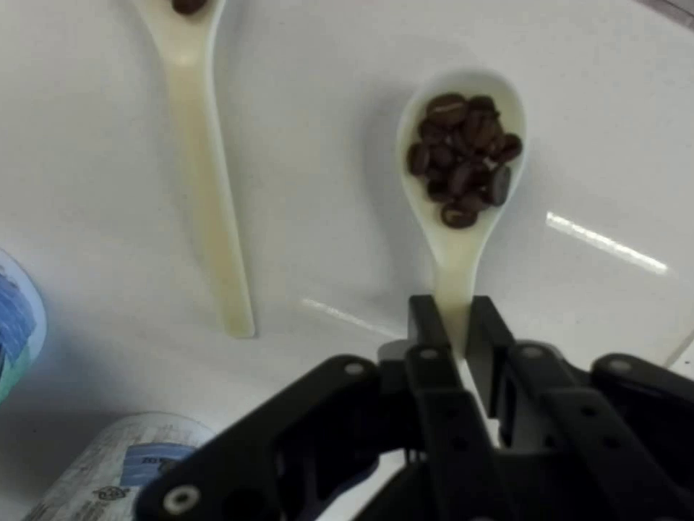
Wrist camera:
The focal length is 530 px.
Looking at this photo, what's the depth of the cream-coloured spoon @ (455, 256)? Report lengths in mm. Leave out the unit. 167
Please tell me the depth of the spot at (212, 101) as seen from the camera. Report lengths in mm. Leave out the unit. 154
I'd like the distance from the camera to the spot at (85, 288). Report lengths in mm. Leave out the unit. 185
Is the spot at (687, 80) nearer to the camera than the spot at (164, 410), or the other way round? spot at (687, 80)
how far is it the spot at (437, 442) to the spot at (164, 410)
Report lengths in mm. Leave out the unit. 148
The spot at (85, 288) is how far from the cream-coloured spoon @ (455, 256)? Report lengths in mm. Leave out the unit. 126
